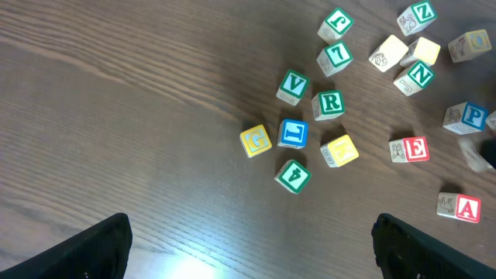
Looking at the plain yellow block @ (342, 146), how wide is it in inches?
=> 1
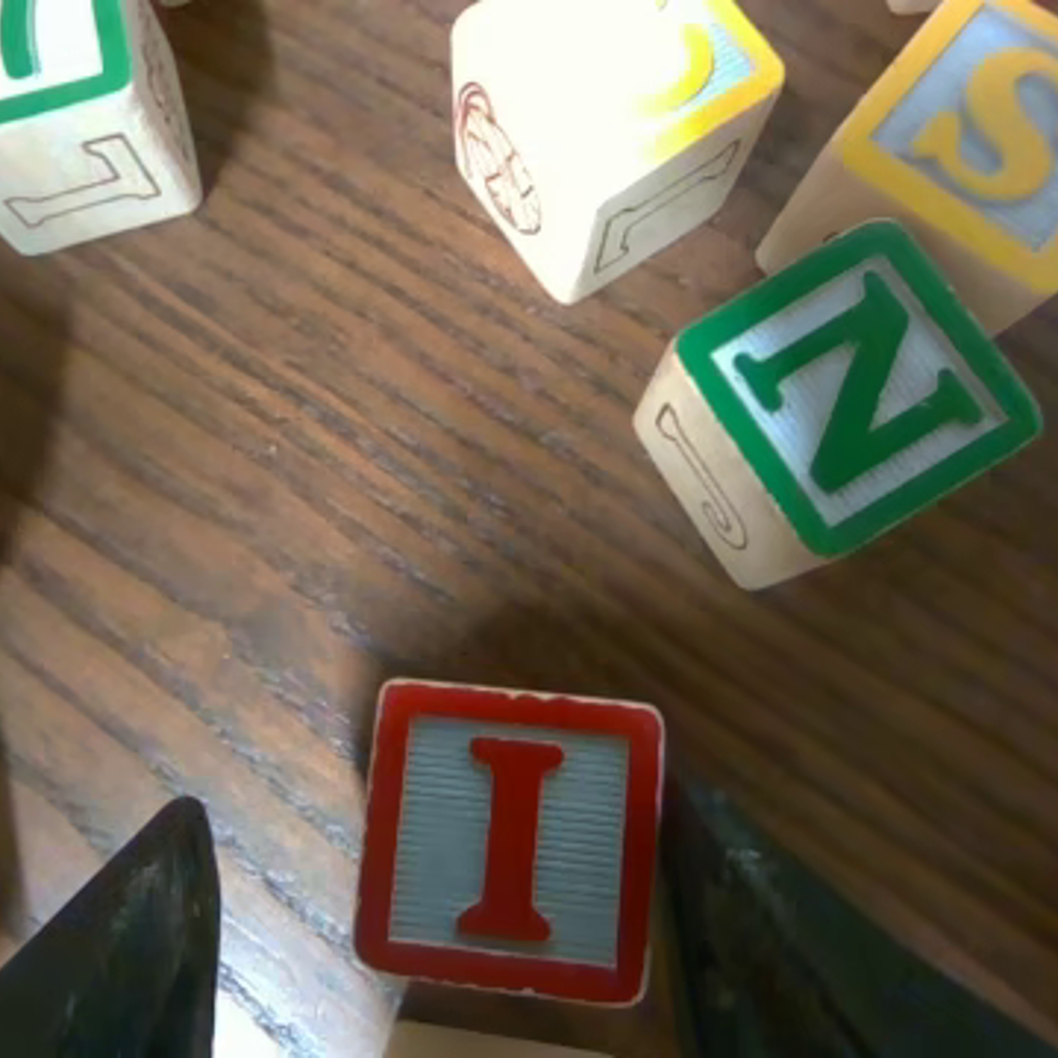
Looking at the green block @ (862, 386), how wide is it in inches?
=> 1
